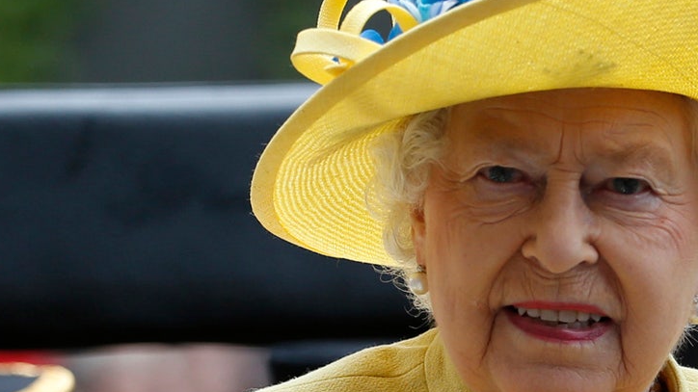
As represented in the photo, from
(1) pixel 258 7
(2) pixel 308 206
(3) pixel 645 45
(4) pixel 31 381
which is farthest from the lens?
(1) pixel 258 7

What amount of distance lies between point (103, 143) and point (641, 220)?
2926 mm

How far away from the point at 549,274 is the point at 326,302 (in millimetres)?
3059

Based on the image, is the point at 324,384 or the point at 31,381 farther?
the point at 31,381

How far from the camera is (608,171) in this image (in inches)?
172

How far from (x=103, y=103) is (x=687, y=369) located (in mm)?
2261

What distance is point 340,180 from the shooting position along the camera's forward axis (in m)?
5.00

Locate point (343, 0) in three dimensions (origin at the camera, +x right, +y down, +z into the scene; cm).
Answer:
(-1, -28, 463)

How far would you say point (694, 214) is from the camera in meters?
4.57

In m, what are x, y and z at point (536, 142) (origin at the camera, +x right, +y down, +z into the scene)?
(0.26, -0.07, 4.36)

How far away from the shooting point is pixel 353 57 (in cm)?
415

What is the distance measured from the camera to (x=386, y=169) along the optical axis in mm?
4730

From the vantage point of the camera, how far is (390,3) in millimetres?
4336

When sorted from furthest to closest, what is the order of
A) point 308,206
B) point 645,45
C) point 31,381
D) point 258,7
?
1. point 258,7
2. point 31,381
3. point 308,206
4. point 645,45

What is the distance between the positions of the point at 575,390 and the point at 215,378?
5.98 metres

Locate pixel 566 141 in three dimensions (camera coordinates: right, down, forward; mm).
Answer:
(296, -75, 4335)

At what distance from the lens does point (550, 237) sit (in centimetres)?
429

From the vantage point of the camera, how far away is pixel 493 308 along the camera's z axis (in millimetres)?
4434

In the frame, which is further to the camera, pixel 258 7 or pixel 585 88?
pixel 258 7

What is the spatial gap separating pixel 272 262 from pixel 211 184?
228mm

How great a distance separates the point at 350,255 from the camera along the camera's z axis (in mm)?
5388

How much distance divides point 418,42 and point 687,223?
0.79 meters

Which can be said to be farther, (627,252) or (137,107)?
(137,107)
